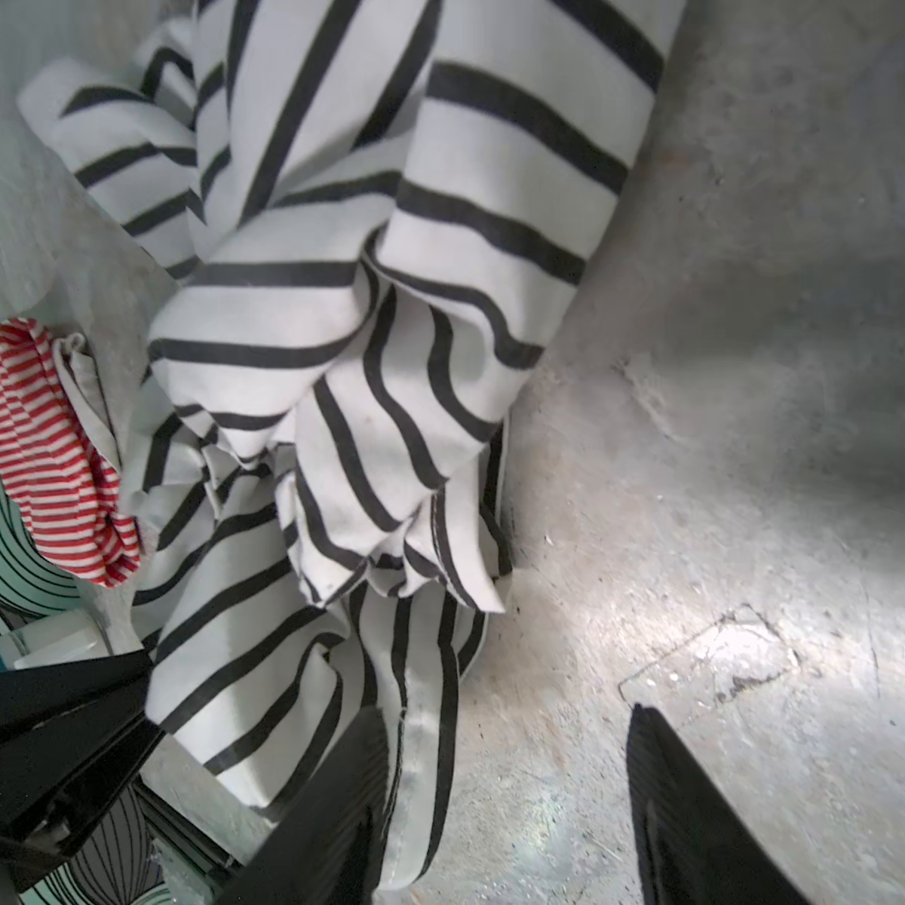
Which direction and how far sideways to align the fingertips with the striped cloth at (x=59, y=482)? No need to be exact. Spell it out. Answer: Three hundred twenty-five millimetres to the left.
How far does the hand need to go straight ahead to be even with the striped cloth at (x=59, y=482)? No need to be exact. Spell it out. Answer: Two hundred sixty-seven millimetres.
